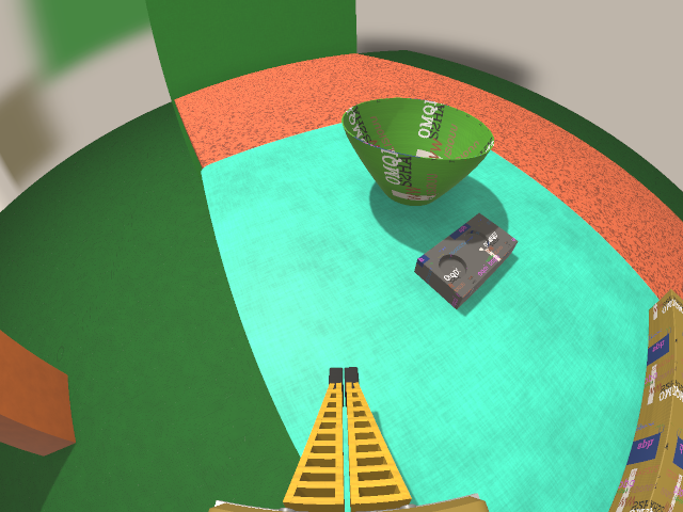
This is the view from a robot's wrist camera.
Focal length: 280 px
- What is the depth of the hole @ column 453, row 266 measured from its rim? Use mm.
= 5
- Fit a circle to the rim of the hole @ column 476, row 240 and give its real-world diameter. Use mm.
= 24
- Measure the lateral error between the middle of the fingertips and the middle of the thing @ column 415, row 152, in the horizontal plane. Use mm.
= 222
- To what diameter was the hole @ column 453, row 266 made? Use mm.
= 24
